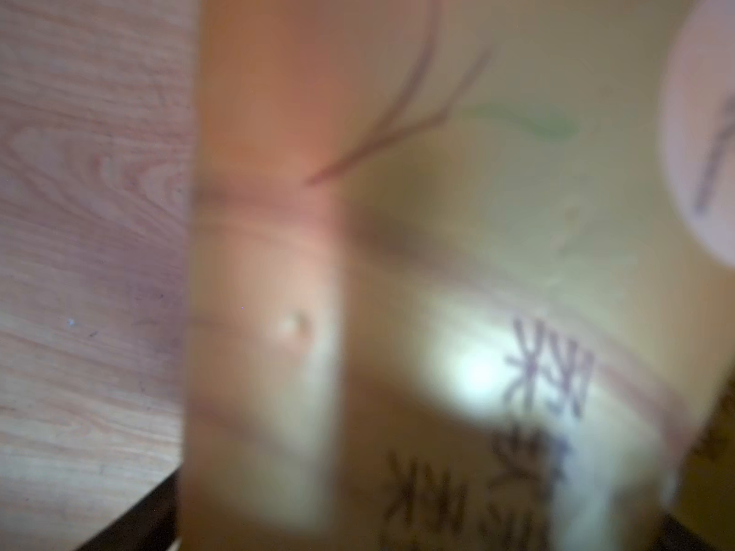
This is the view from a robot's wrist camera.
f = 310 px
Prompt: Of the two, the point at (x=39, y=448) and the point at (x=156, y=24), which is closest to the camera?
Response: The point at (x=156, y=24)

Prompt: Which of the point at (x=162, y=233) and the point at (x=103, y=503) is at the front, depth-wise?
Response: The point at (x=162, y=233)

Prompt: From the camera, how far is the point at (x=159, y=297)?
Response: Around 10.9 centimetres

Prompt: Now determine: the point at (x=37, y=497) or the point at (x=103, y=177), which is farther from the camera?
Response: The point at (x=37, y=497)

